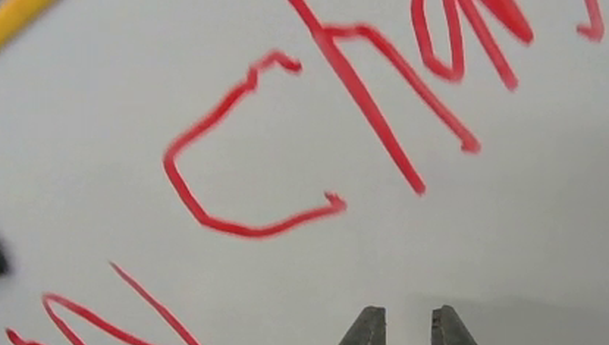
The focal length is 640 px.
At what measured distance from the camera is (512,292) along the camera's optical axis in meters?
0.17

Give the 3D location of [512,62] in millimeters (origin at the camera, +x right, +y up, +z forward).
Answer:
(50, 26, 149)

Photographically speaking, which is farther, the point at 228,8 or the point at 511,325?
the point at 511,325

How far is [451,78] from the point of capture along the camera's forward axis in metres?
0.15

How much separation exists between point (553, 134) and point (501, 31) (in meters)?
0.03

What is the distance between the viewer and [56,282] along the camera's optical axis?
0.606 feet

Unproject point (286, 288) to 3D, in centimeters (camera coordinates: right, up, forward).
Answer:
(-0.4, -3.2, 17.9)

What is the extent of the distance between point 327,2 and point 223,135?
0.135 ft

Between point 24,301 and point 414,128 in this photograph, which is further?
point 24,301

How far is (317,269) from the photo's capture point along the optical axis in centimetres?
17.5

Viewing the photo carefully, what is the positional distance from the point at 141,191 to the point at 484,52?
93mm

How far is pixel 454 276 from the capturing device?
6.78 inches

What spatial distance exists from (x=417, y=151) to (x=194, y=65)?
57mm

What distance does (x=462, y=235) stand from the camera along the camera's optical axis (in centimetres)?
16.7

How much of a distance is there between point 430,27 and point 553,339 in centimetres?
9.9

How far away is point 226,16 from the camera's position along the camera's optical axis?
0.496 feet

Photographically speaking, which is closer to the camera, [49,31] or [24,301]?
[49,31]

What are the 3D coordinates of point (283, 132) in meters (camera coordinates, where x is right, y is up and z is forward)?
(-0.004, 0.009, 0.161)

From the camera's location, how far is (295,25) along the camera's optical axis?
0.15m

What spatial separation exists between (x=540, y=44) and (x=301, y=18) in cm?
5.6

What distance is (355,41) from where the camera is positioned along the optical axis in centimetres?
15.1
